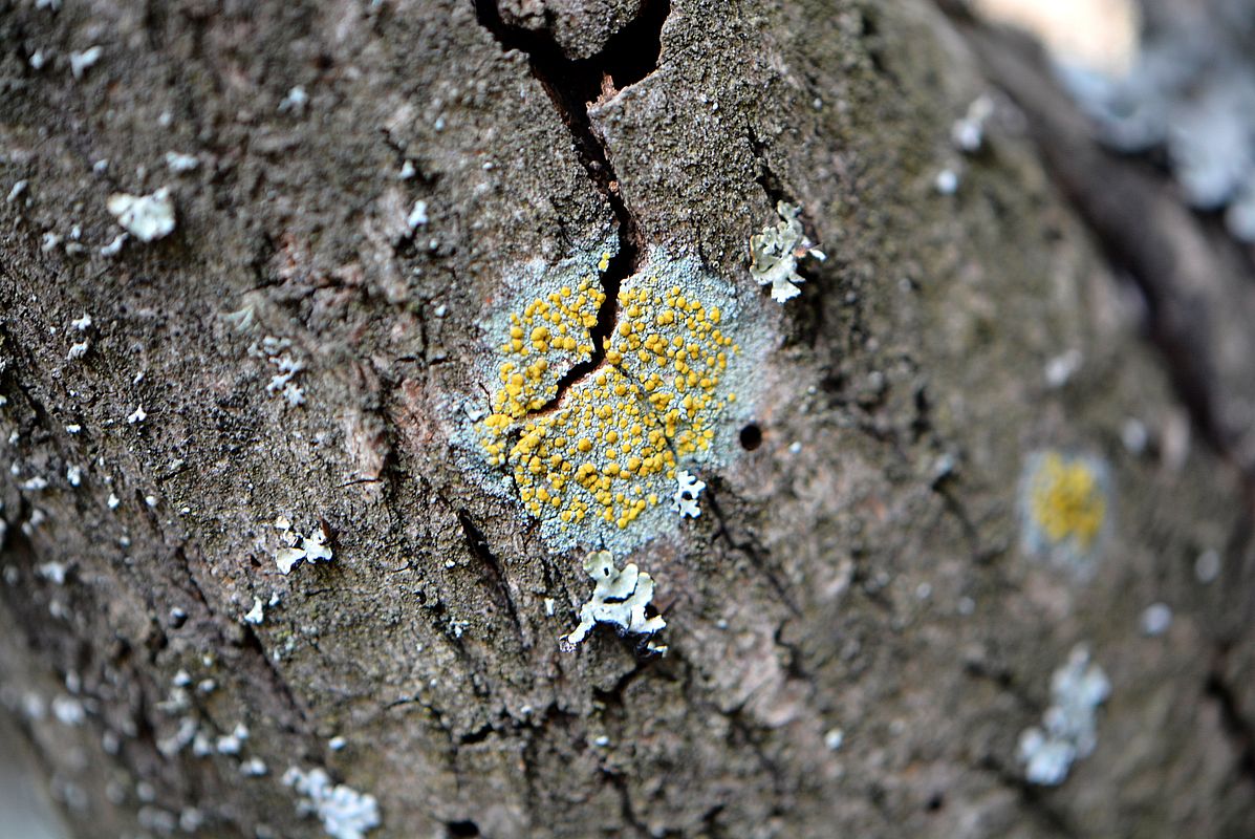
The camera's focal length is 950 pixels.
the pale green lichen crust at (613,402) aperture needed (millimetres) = 15
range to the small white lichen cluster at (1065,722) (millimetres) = 64
